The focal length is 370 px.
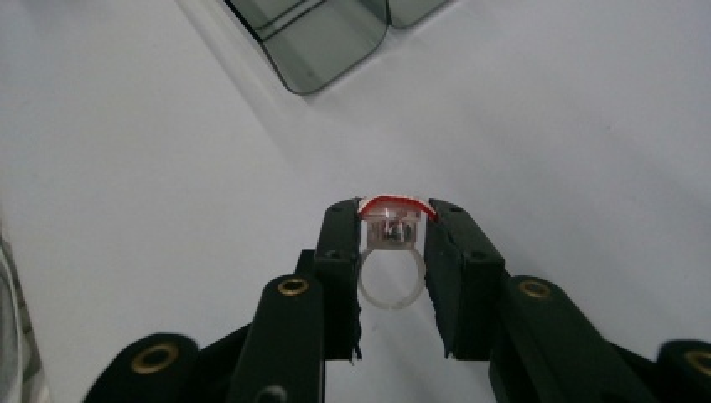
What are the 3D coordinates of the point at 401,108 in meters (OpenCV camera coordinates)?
(0.022, -0.044, 0.175)

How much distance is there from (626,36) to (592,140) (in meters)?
0.06

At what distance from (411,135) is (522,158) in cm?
4.9

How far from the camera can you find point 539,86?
166mm

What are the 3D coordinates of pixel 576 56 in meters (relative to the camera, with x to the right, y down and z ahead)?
(0.103, -0.067, 0.168)

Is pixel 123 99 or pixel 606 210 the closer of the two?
pixel 606 210

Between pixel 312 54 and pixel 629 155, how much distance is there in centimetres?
14.1

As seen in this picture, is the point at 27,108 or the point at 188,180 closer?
the point at 188,180

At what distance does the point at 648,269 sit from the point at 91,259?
23.9 centimetres

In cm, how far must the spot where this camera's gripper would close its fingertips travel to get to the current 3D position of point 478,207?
5.7

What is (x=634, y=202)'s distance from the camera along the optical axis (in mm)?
140

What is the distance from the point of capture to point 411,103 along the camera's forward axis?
6.88 inches

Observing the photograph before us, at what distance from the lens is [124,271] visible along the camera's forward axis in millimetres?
171

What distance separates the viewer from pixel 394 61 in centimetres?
18.6

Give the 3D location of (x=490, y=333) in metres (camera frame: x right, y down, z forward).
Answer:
(0.027, 0.027, 0.073)

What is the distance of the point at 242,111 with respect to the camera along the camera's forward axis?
0.630 feet

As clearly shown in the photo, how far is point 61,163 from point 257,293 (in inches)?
5.77

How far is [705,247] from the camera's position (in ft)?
0.42

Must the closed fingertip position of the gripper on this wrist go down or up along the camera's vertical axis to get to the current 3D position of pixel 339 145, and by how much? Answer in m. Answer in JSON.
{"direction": "up", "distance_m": 0.033}

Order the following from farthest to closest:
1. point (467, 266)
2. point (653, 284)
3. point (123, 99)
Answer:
1. point (123, 99)
2. point (653, 284)
3. point (467, 266)

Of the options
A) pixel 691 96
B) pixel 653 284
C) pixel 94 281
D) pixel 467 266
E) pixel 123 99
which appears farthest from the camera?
pixel 123 99

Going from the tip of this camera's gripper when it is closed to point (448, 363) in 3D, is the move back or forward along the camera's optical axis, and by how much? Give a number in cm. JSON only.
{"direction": "forward", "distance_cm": 1.8}

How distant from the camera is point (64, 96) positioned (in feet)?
0.73

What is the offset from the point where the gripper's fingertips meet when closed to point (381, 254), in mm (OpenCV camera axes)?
(2, 14, 32)

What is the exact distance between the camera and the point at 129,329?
16.0 centimetres

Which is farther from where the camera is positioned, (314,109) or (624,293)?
(314,109)

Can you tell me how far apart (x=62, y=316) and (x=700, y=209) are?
271mm
